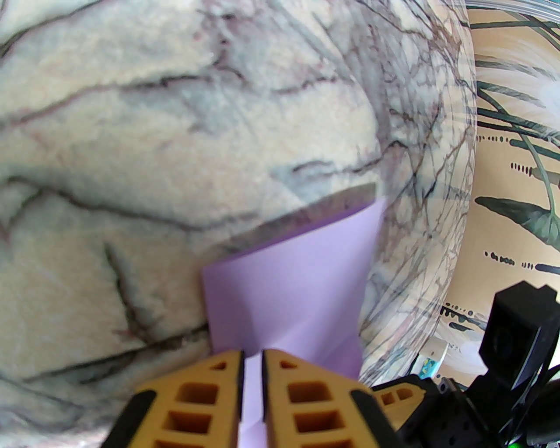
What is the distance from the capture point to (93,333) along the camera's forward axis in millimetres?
60

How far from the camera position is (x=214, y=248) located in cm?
7.9

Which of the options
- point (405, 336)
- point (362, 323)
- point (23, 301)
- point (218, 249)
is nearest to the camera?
point (23, 301)

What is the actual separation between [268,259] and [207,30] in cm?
6.8

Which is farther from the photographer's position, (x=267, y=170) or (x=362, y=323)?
(x=362, y=323)

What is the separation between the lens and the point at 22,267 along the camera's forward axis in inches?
1.82

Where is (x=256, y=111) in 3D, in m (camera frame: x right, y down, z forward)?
(0.001, -0.028, 0.076)

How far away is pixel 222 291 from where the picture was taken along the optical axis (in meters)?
0.082

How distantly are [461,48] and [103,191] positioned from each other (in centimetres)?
40.9

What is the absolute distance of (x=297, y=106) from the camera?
8.6 centimetres

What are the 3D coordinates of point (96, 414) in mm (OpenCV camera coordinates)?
(-49, 62, 63)

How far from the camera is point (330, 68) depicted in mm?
91

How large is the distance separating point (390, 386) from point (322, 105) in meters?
0.166

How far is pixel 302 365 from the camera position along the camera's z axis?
7.5cm

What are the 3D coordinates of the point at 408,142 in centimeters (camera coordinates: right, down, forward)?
(9.2, -4.3, 15.0)

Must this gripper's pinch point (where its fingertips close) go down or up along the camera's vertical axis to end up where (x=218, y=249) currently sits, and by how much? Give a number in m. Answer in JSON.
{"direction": "up", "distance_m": 0.036}

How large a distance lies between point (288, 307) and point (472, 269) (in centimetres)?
59.6

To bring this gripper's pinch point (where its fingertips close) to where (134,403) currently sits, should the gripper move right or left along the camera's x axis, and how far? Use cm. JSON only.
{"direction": "left", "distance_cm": 2.4}

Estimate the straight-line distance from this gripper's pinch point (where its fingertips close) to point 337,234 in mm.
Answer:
58

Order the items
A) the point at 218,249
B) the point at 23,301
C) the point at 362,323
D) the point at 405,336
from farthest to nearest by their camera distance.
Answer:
the point at 405,336 → the point at 362,323 → the point at 218,249 → the point at 23,301

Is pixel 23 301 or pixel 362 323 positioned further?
pixel 362 323

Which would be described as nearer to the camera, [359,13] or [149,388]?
[149,388]

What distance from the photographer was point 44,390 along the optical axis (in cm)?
5.1

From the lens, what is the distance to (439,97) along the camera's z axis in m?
0.183

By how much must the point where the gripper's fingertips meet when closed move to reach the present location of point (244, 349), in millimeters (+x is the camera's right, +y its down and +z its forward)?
(2, 2, 4)

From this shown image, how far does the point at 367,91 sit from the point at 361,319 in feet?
0.429
